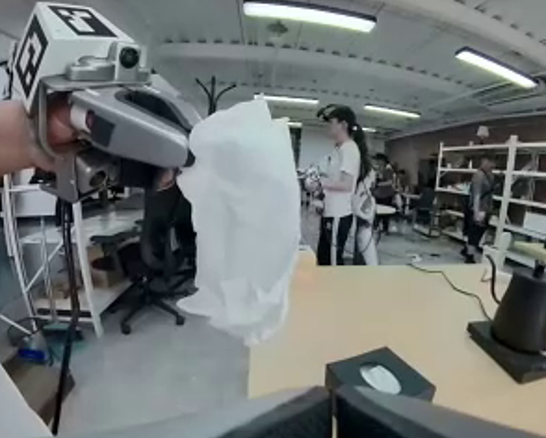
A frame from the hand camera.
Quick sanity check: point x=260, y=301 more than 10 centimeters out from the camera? Yes
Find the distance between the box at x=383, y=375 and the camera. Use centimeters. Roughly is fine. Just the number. 32
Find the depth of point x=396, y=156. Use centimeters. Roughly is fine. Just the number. 545
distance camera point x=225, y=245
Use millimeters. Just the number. 174
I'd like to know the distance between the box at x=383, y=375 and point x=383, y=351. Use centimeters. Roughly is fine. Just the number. 6
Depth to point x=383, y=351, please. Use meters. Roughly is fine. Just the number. 0.38
